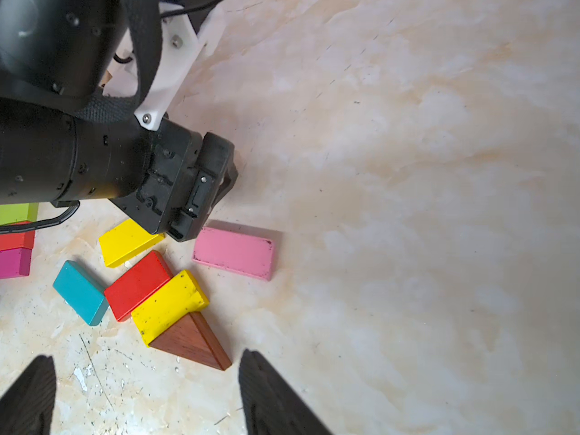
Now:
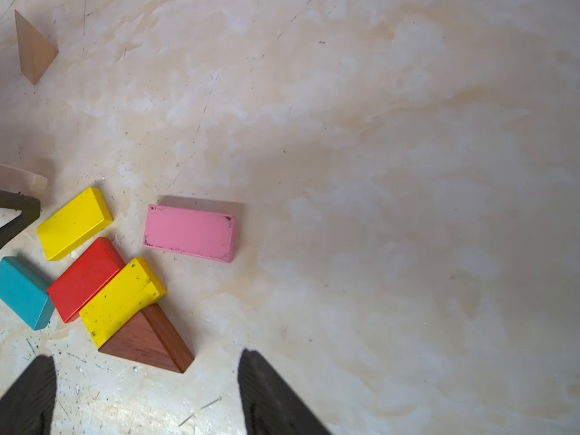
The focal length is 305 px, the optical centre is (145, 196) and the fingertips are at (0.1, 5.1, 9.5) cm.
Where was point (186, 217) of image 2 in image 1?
[231, 238]
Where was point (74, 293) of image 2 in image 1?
[128, 296]
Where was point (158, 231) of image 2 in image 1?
[205, 248]
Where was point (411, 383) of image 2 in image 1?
[434, 403]
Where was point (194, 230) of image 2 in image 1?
[238, 250]
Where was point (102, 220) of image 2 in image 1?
[155, 236]
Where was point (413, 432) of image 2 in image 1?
out of view
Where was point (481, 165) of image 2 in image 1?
[499, 215]
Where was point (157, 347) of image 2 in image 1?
[201, 346]
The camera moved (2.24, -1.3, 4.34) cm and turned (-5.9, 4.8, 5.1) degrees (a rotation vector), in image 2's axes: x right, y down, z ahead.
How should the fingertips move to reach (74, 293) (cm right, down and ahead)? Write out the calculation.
In image 1: (128, 296)
Lens distortion: small
With the camera's turn undone = (128, 296) rotated by (5.9, -4.8, -5.1) degrees = (110, 265)
Shift in x = 110 - 74 = 36 px
Pixels from centre = 110 - 145 = -35 px
Depth = (focal length · move right - pixels from centre · move ahead) / shift = (305 · 2.24 - (-35) · 4.34) / 36 = (683.2 - (-151.9)) / 36 = 835.1 / 36 = 23.2 cm
Right of the camera ≈ -5.4 cm
Down from the camera ≈ 6.9 cm
Offset = (right, down, depth) - fingertips = (-5.4, 6.9, 23.2) - (0.1, 5.1, 9.5) = (-5.5, 1.8, 13.7) cm
Between the fingers? no
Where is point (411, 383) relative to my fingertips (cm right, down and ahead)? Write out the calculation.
In image 1: (434, 403)
Lens distortion: small
With the camera's turn undone = (434, 403) rotated by (5.9, -4.8, -5.1) degrees = (389, 326)
Shift in y = 326 - 383 = -57 px
Pixels from centre = 326 - 196 = 130 px
Depth = (focal length · move down - pixels from centre · move ahead) / shift = (305 · (-1.3) - 130 · 4.34) / (-57) = (-396.5 - 564.2) / (-57) = -960.7 / (-57) = 16.9 cm
Right of the camera ≈ 14.8 cm
Down from the camera ≈ 9.7 cm
Offset = (right, down, depth) - fingertips = (14.8, 9.7, 16.9) - (0.1, 5.1, 9.5) = (14.7, 4.6, 7.4) cm
Between the fingers? no
